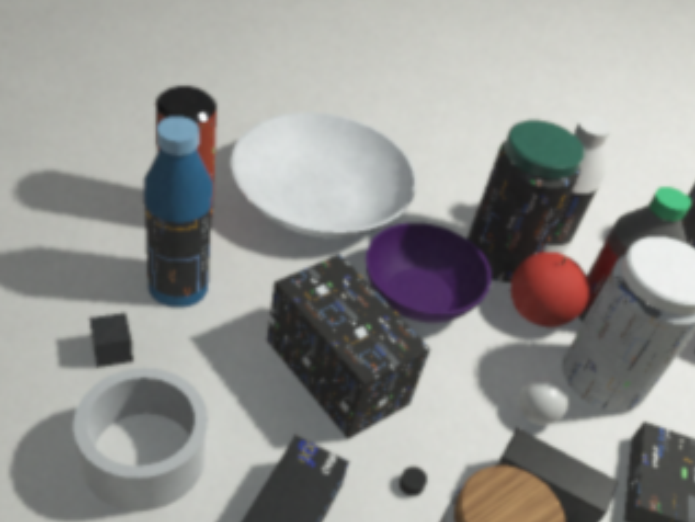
1. ok so pixel 682,334 and pixel 408,297, which one is further away from the camera in this shot
pixel 408,297
2. Depth to the bottle near 178,218, please. Measure in inches. Leave out the unit.
25.3
3. As seen in the photo, which lies farther from the camera: pixel 303,496 or pixel 443,347?
pixel 443,347
4. Find out if the ball near 542,402 is farther than 46 inches from the camera
Yes or no?
no
5. How far back from the lens is pixel 632,516, in inches? Leave out the unit.
24.5
6. From where this photo was taken, how far away is pixel 577,244, in inches? Leave out the unit.
34.0
7. How much distance lies between the bottle near 178,218 and pixel 443,347, point to point, in inches? Leave out the unit.
10.4
